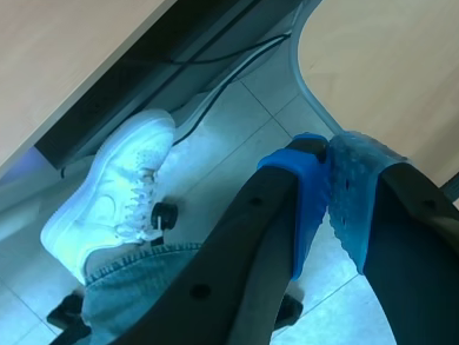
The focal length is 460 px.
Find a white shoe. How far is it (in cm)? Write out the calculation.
Pixel: (107, 213)
Endpoints: (72, 273), (174, 129)
Size in pixels = √((174 - 72)² + (273 - 129)²) = 176 px
Actual size ≈ 25.3 cm
Depth = focal length · actual size / size in pixels = 460 · 25.3 / 176 = 66.1 cm
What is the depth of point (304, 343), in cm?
130.1
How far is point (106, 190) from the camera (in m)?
0.650
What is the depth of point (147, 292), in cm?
61.2
